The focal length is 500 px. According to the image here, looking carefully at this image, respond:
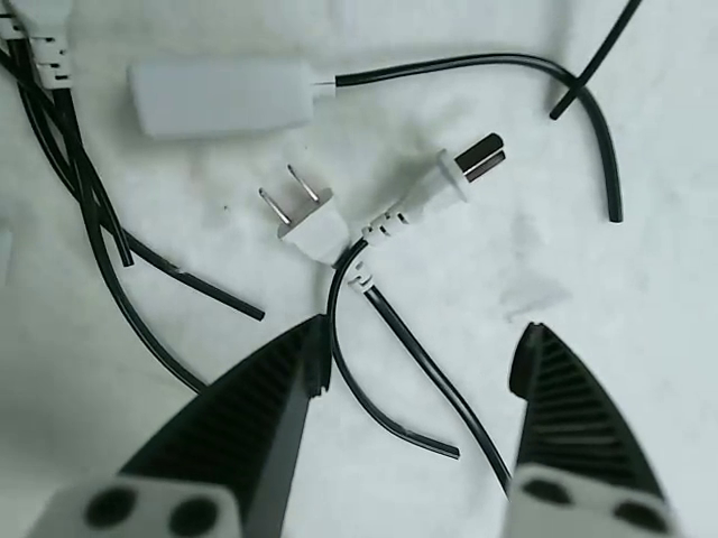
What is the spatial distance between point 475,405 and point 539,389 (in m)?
0.114

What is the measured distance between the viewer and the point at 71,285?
7.48 inches

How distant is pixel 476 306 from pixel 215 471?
13.2 centimetres

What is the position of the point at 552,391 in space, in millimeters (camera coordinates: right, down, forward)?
(36, 24, 102)

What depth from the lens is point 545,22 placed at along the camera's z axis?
159 millimetres

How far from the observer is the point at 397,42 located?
0.161 meters

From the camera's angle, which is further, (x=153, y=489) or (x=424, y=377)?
(x=424, y=377)

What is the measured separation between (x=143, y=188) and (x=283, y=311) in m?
0.066

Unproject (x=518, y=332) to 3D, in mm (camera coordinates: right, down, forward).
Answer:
(58, 25, 199)

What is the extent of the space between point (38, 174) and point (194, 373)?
0.092m

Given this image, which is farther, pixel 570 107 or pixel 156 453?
pixel 570 107

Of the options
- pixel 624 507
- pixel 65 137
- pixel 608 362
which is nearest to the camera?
pixel 624 507

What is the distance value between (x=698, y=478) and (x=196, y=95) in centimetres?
25.6

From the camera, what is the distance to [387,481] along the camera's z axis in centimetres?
22.5

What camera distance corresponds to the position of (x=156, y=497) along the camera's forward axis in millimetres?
73

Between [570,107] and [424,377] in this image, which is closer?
[570,107]

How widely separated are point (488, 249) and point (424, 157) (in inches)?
1.64

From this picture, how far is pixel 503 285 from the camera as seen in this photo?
0.192m

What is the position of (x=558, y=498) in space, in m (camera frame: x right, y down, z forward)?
(0.027, 0.033, 0.074)

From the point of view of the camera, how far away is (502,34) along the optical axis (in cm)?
16.0

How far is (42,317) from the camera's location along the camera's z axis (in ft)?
0.639

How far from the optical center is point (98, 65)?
16.2 centimetres

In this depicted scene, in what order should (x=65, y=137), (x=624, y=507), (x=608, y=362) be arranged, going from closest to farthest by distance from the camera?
1. (x=624, y=507)
2. (x=65, y=137)
3. (x=608, y=362)
